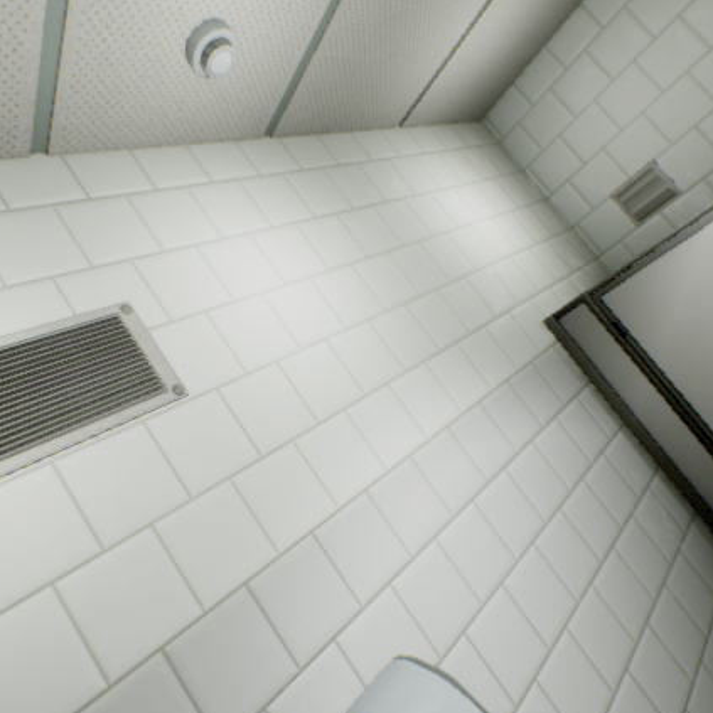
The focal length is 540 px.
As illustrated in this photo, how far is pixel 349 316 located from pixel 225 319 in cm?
53

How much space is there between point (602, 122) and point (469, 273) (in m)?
1.50

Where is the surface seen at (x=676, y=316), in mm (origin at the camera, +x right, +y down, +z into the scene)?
(1274, -153, 2358)

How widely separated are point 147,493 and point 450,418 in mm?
1178

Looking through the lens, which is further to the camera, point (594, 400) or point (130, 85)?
point (594, 400)

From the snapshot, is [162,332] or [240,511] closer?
[240,511]

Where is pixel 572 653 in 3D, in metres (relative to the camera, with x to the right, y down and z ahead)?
(0.69, 0.97, 1.79)

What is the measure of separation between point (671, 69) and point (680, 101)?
171 mm

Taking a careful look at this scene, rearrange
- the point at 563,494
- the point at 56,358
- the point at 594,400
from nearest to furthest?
the point at 56,358 < the point at 563,494 < the point at 594,400

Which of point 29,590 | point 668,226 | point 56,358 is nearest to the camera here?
point 29,590

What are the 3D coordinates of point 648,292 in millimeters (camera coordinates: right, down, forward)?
(1183, -253, 2399)

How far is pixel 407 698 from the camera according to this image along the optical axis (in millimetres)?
1262

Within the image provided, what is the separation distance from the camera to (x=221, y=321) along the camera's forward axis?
171 cm

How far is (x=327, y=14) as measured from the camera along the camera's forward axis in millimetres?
2029

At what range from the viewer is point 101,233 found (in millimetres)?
1631

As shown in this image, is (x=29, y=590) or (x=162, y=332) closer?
(x=29, y=590)

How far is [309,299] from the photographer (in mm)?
1993

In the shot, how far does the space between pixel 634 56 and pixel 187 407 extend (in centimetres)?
319

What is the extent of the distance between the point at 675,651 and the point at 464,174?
2.50m

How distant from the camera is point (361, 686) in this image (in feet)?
4.39

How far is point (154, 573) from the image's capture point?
3.93ft

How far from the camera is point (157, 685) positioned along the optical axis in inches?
42.7

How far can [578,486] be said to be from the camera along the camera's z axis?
229cm
